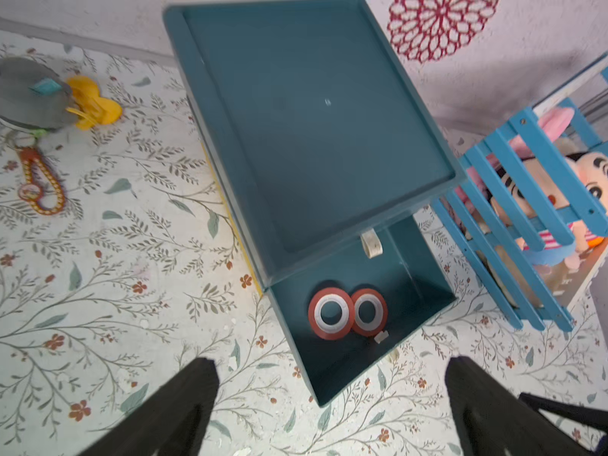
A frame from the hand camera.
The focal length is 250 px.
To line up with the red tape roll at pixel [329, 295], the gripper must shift left.
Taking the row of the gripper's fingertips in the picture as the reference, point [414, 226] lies above it.
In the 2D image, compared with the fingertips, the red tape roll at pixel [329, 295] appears higher.
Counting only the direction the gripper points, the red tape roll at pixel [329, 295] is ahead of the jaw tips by 0.200 metres.
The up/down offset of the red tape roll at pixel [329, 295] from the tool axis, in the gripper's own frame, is 0.140 metres down.
